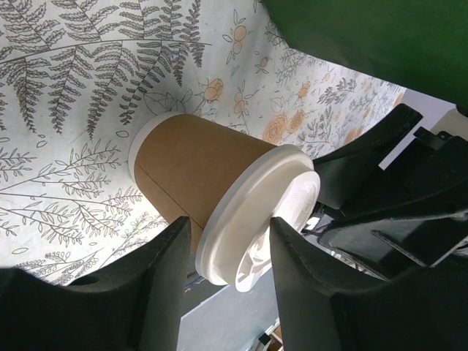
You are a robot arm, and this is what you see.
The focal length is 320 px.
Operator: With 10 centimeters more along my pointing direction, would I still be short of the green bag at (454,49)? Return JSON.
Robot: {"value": false}
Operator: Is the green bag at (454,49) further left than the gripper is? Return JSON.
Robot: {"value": false}
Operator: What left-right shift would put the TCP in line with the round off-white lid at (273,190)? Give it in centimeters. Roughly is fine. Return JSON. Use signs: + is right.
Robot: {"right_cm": 2}
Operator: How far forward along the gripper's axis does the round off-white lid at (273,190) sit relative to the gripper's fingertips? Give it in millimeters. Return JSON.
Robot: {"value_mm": 8}
